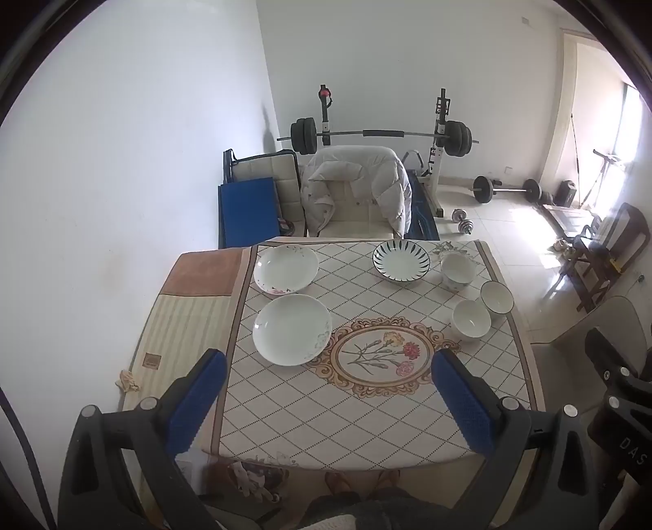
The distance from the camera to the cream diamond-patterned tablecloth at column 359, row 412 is 499 millimetres.
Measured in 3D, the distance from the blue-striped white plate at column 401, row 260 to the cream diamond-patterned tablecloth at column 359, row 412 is 482 millimetres.
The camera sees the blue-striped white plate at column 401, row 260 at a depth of 776 millimetres.
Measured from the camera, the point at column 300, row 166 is 1293 millimetres away.
